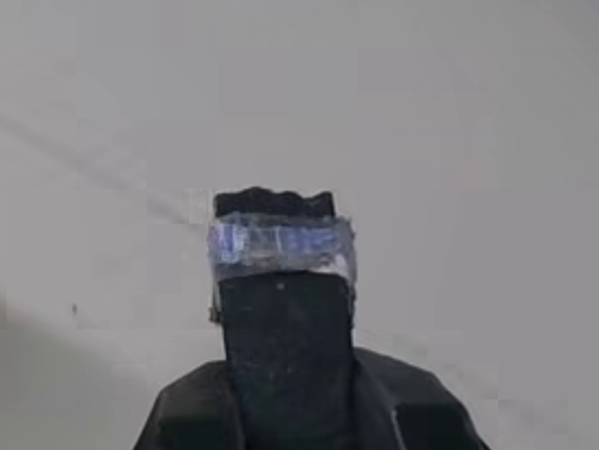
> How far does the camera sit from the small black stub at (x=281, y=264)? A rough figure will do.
That's 10 centimetres.
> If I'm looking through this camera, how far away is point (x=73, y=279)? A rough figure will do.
18 centimetres or so.
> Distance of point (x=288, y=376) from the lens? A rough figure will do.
It's 9 centimetres away.
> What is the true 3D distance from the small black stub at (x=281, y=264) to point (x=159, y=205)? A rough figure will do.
Somewhere around 10 centimetres.
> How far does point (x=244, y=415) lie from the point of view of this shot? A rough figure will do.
Around 9 centimetres.
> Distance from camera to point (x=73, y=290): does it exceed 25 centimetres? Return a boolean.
false
